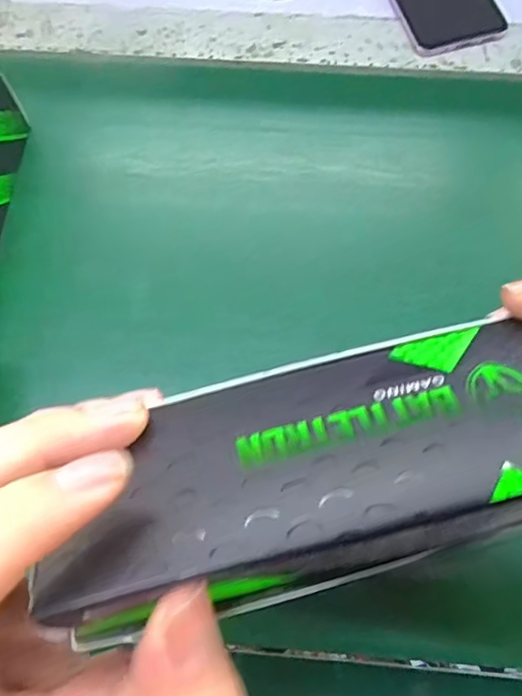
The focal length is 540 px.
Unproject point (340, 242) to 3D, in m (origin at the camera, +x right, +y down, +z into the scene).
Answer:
(0.055, -0.071, 0.366)

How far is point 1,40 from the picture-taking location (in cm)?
44.0

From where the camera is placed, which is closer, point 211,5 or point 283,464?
point 283,464

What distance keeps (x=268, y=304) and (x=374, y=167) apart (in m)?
0.13

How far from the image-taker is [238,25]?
0.44 m

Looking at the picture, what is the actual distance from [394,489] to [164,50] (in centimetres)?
42.5

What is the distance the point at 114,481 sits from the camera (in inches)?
4.29

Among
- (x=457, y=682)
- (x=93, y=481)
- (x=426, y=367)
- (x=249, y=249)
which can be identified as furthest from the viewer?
(x=249, y=249)

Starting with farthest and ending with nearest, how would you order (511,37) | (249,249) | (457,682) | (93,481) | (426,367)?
(511,37), (249,249), (457,682), (426,367), (93,481)

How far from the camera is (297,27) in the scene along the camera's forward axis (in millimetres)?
431

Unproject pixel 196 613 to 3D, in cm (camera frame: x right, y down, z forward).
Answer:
(-1.3, 5.6, 11.0)

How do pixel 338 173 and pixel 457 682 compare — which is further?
pixel 338 173

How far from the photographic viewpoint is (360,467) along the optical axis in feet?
0.38

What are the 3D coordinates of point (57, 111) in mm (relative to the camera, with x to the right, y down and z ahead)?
(-149, -173, 412)

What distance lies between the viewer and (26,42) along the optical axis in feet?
1.44

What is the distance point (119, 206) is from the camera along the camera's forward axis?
38.5 centimetres

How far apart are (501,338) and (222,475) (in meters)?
0.08

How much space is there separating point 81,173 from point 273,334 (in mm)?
181

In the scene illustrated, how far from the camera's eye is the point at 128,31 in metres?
0.44

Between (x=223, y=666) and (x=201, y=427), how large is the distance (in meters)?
0.05

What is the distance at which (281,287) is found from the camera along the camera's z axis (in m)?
0.37

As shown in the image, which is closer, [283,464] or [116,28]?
[283,464]

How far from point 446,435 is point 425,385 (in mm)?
17
